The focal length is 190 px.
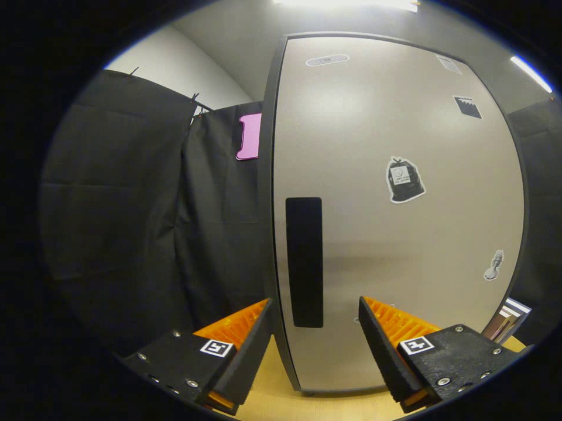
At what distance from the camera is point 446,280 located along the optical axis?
129mm

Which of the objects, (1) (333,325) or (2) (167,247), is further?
(2) (167,247)

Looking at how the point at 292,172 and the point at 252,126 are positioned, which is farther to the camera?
the point at 252,126

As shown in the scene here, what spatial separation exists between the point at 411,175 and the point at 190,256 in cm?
106.6

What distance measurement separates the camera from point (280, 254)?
17.7 centimetres

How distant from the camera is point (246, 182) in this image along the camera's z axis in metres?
0.874

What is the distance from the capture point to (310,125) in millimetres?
171

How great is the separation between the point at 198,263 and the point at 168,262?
0.628 feet

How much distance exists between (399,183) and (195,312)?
1209mm

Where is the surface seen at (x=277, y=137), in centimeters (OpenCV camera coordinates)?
(-0.7, -8.5, 18.1)

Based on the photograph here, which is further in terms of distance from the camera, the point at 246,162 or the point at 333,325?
the point at 246,162

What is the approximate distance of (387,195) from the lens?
0.151 m

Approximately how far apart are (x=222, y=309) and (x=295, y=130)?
1.043 meters

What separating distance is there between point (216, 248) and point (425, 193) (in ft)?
3.032

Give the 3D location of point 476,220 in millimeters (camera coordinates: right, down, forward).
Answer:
(206, 12, 119)

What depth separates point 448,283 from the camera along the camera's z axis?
0.127 metres

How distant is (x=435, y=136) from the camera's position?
0.133 meters

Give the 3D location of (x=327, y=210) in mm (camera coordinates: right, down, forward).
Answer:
(41, 0, 166)

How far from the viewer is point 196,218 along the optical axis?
3.070 ft

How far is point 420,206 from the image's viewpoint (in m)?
0.141

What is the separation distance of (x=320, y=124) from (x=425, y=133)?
11.4cm
